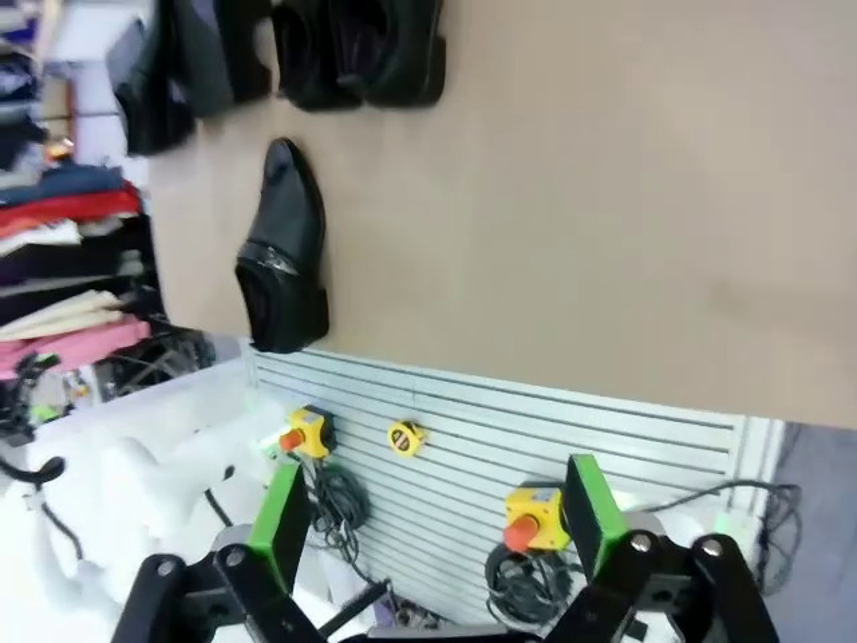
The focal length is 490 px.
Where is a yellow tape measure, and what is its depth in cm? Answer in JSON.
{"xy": [406, 436], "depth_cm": 78.4}
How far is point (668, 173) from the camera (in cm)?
33.4
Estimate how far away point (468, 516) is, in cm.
76.6
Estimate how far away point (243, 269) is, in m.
0.566
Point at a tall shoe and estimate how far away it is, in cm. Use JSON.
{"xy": [301, 20], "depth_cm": 42.0}
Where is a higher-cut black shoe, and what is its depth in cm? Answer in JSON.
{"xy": [277, 267], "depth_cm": 55.1}
